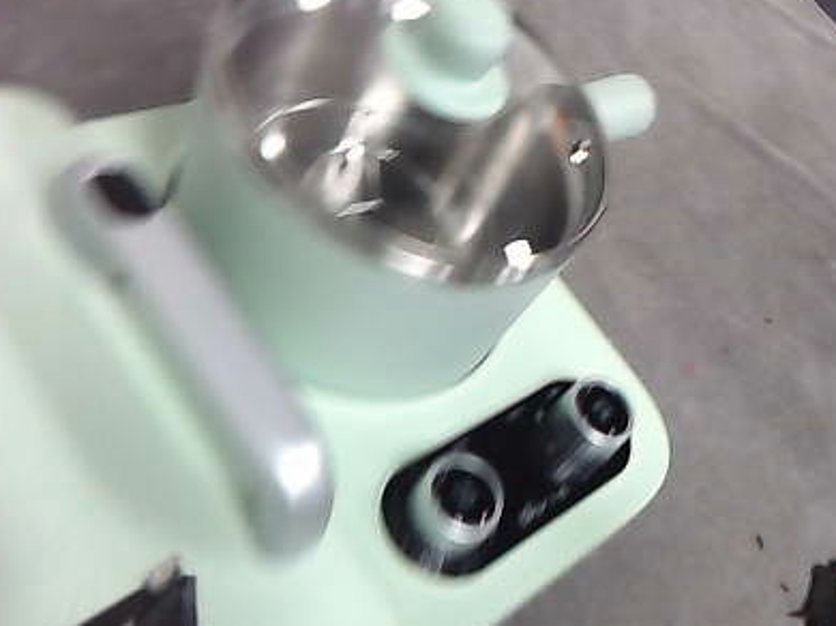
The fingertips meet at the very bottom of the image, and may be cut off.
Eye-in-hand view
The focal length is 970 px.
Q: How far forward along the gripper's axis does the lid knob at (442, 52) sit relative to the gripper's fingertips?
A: 10 in
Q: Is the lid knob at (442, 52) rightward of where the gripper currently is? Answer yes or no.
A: No
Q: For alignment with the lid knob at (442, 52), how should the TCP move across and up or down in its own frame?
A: 1 in to the left; 2 in up
